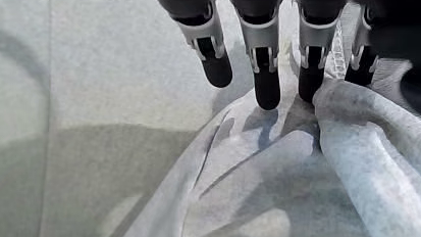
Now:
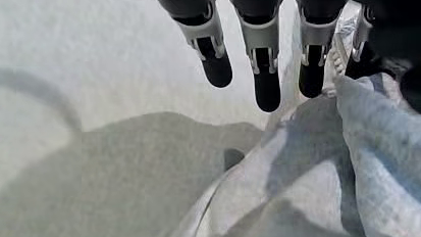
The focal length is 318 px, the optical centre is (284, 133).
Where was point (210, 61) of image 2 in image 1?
on the gripper
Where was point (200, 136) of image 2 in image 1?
hidden
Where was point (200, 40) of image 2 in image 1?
on the gripper
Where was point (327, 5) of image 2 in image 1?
on the gripper
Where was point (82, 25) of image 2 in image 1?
out of view
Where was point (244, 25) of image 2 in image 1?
on the gripper
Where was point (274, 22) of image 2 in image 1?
on the gripper
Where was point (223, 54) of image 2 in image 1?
on the gripper
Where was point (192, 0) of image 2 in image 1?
on the gripper
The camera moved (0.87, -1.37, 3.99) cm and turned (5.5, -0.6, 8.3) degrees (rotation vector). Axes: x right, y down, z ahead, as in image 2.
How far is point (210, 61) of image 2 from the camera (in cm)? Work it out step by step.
In image 1: it moves with the camera, so can't triangulate
Depth ≈ 14.9 cm
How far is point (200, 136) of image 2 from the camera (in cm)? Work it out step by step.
In image 1: hidden, so can't triangulate
Depth ≈ 28.8 cm
